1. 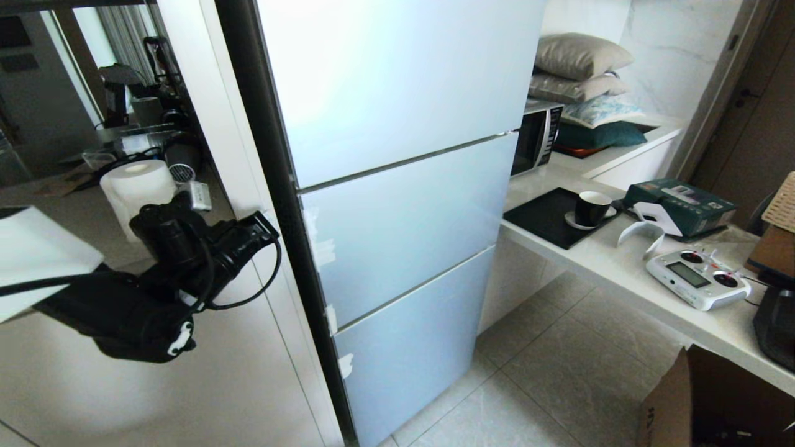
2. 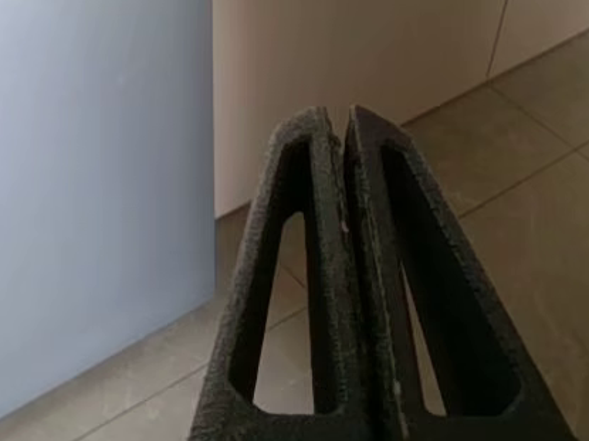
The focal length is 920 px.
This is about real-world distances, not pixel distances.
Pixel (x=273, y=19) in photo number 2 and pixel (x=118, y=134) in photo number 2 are 0.30 meters apart.
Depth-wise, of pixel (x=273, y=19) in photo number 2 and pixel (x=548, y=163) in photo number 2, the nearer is pixel (x=273, y=19) in photo number 2.
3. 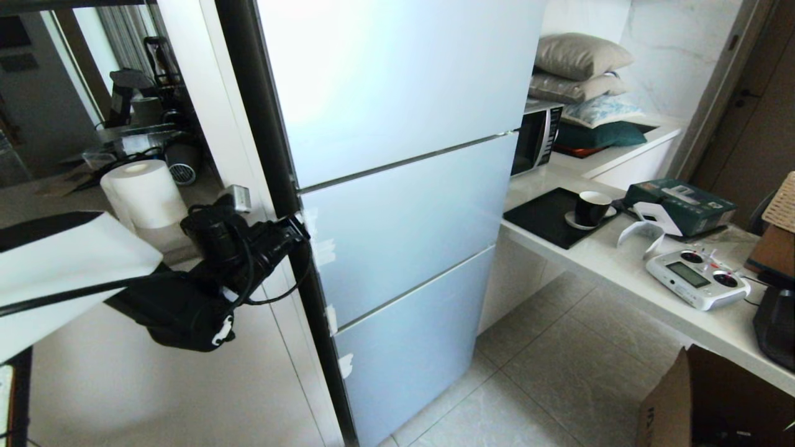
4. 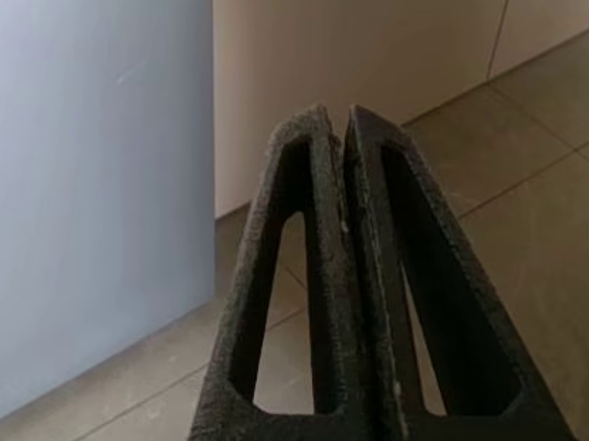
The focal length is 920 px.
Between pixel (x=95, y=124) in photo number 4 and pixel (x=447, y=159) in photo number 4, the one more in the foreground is pixel (x=95, y=124) in photo number 4.
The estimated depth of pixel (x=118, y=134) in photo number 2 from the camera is 1.03 meters.
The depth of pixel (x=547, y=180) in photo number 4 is 1.62 meters.
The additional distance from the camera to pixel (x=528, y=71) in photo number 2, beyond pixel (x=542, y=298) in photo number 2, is 0.35 meters.
